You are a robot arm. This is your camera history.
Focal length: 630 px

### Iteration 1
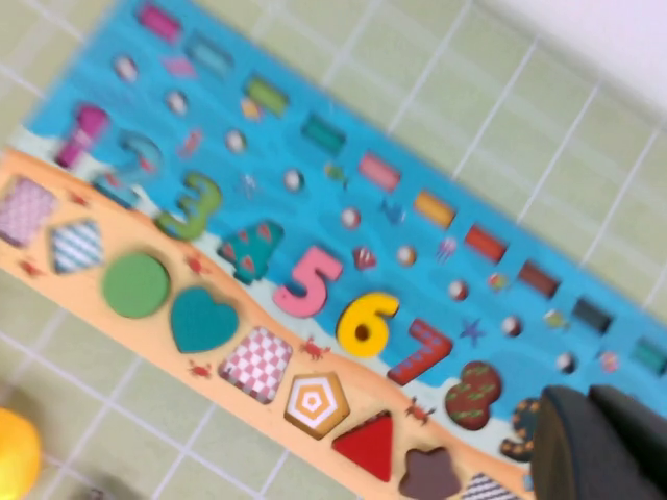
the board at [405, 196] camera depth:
38.8cm.

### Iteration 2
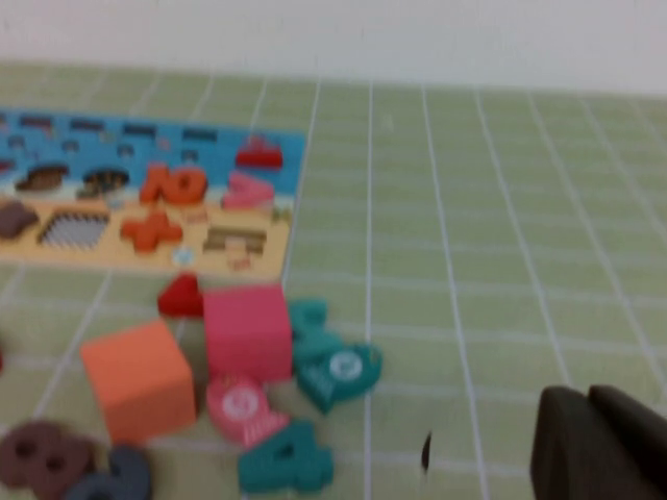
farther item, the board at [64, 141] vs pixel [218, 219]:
The board at [64, 141].
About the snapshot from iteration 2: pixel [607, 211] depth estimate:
42.6cm.
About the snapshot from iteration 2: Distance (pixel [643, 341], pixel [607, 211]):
12.6cm.
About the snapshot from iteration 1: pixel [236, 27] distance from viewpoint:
38.8cm.
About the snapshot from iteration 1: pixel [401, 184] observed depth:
38.9cm.
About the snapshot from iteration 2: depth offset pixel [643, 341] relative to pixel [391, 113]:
-19.7cm.
